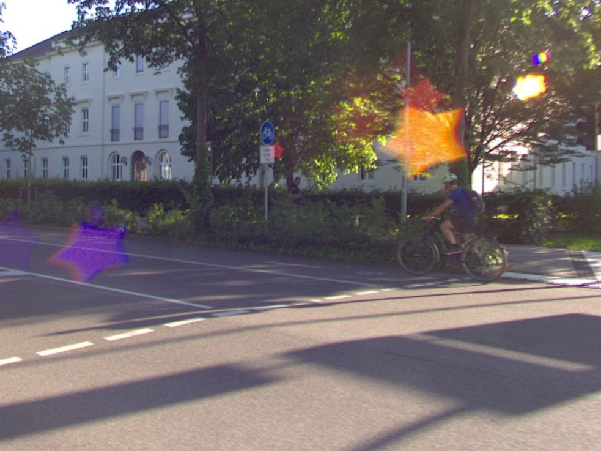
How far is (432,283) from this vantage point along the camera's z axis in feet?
33.9

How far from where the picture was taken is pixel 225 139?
24334 mm

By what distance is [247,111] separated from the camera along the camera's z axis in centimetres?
2380

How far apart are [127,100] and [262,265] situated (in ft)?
127

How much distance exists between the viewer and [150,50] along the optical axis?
15442 millimetres

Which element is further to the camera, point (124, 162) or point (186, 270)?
point (124, 162)

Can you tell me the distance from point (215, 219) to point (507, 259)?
821 centimetres

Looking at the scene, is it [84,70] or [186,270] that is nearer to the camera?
[186,270]

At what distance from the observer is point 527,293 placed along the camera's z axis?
31.6ft

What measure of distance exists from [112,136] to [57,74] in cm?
947

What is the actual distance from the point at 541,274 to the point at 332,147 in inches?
524

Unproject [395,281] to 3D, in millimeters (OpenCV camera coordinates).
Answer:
(1434, 839, 10182)

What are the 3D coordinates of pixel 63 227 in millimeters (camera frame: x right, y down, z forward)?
(-7830, 138, 19285)

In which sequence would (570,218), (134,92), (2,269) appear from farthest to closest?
(134,92) → (570,218) → (2,269)

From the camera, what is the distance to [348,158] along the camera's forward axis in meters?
24.5

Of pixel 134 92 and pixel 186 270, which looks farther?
pixel 134 92

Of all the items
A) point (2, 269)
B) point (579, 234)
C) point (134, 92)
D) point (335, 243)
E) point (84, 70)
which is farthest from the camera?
point (84, 70)

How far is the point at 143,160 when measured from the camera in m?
48.4

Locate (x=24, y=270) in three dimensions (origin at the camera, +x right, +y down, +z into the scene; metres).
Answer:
(-4.46, 0.75, 9.36)

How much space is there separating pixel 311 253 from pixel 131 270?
5022mm

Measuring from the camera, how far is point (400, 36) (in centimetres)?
1304

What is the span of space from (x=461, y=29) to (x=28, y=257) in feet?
34.9

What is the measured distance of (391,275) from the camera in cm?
1110
